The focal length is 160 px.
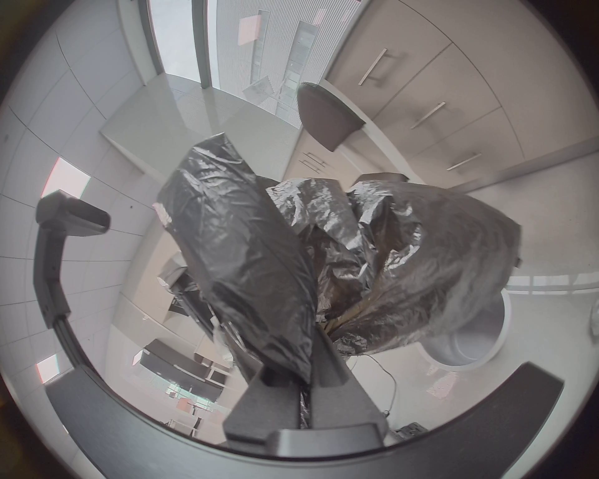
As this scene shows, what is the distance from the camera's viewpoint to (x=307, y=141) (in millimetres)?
745

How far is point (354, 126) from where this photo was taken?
1.079 feet

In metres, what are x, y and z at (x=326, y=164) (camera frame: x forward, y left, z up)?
(0.841, -0.153, 0.416)

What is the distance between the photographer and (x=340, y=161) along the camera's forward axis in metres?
0.770

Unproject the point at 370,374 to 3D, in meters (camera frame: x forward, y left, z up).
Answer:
(0.526, -0.305, -0.576)

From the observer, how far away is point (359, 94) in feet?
1.370

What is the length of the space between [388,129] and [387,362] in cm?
90.9

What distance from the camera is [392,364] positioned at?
1.566 ft

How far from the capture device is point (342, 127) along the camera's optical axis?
36.8 cm

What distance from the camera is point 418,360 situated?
0.404 meters

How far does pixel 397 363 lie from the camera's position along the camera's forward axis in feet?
1.524

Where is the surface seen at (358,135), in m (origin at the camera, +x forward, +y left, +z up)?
(0.578, -0.245, 0.432)

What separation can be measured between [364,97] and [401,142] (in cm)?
21.8

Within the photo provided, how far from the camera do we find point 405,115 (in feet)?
1.303
